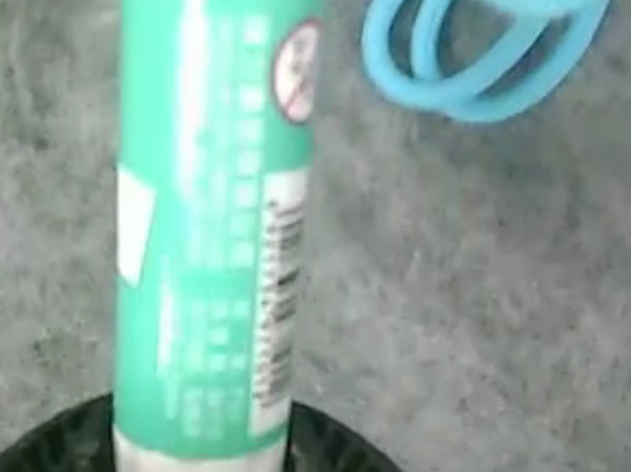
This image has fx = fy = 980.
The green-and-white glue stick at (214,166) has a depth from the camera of 10 cm.
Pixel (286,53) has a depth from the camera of 10 cm.
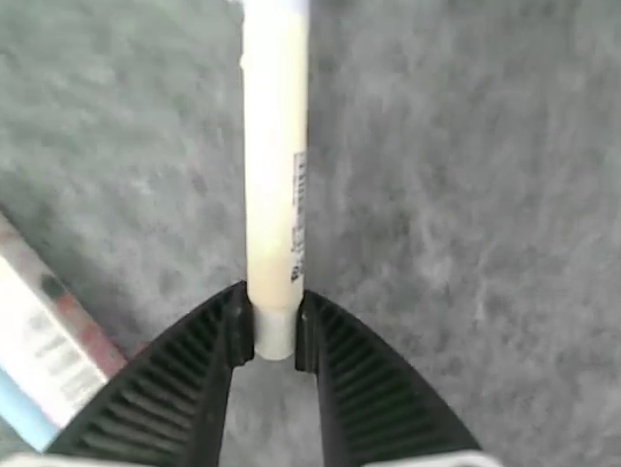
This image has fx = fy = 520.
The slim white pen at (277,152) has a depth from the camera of 10 cm.
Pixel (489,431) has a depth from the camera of 14 cm.
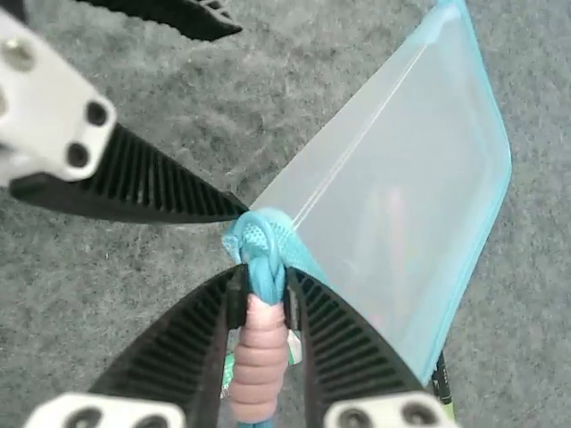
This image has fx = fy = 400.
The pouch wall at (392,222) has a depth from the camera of 25 cm.
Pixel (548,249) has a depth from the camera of 31 cm.
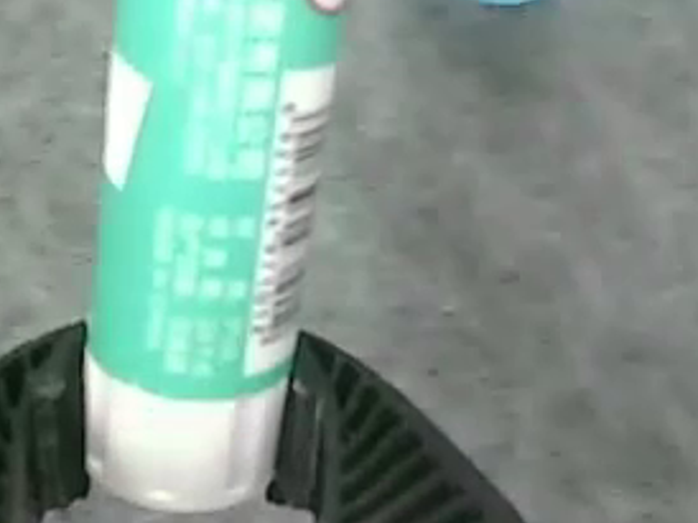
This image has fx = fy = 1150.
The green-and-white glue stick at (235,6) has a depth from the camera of 9 cm.
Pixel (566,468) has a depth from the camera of 25 cm.
